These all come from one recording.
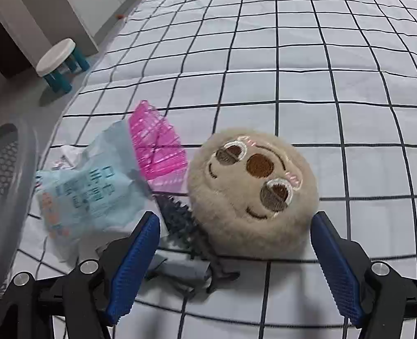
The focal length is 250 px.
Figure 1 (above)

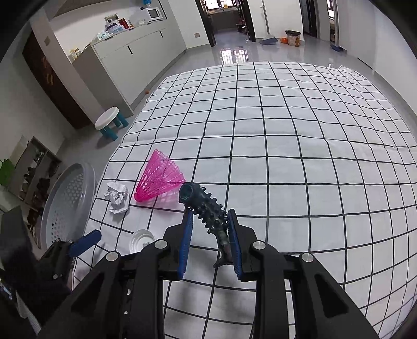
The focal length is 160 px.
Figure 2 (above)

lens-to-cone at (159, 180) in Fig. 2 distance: 0.20m.
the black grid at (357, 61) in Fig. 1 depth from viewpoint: 0.19m.
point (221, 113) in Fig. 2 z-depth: 0.27m.
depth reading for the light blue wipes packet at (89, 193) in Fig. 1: 0.14m.
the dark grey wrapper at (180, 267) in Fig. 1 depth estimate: 0.13m.
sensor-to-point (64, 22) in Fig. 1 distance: 1.11m.
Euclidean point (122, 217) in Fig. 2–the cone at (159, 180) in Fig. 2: 0.08m.
